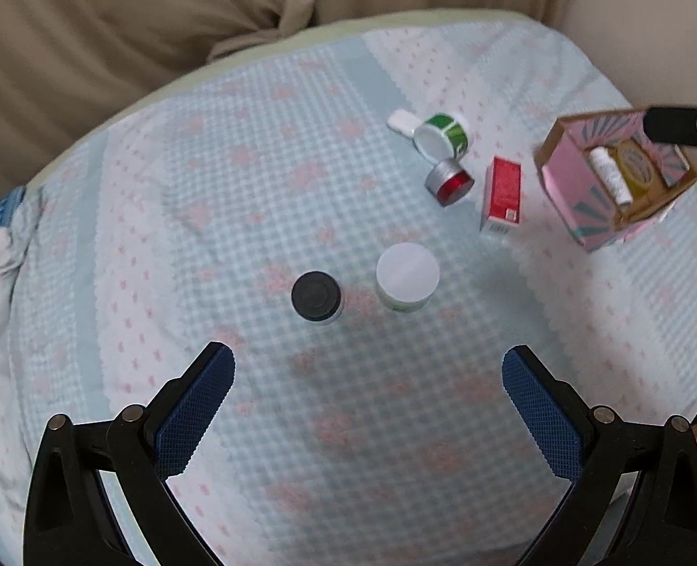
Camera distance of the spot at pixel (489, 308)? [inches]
13.9 inches
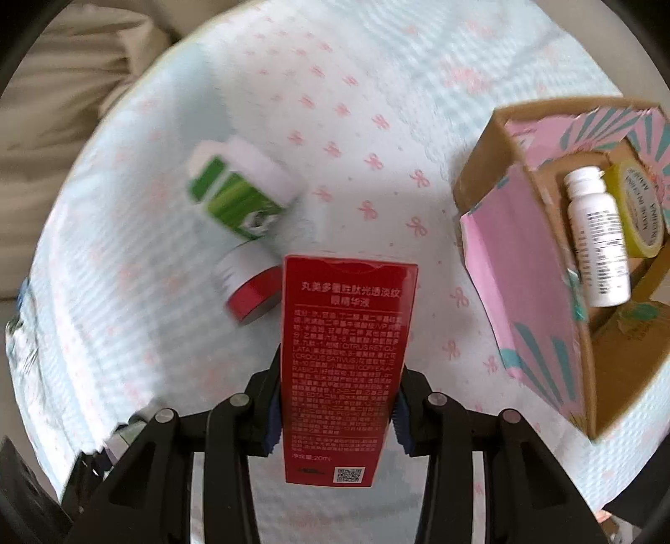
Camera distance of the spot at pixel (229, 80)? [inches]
8.6 inches
